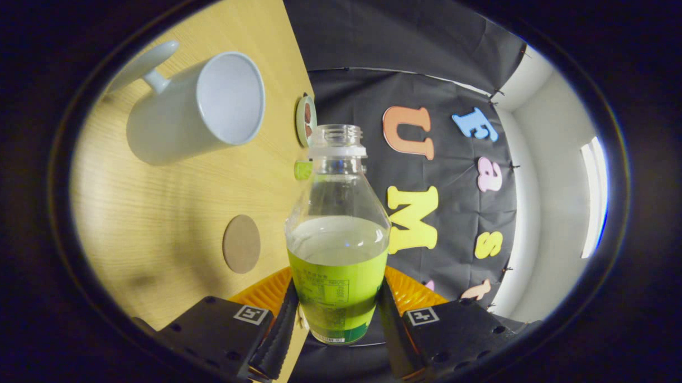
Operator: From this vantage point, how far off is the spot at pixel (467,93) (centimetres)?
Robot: Roughly 79.7 cm.
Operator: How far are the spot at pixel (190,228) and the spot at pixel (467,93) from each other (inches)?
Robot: Close to 58.1 in.
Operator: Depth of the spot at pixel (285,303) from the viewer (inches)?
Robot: I'd say 3.2 in.
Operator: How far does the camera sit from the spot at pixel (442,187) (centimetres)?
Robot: 77.0 cm from the camera.
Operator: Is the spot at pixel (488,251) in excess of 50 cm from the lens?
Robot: Yes
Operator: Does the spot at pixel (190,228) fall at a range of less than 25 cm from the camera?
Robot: Yes
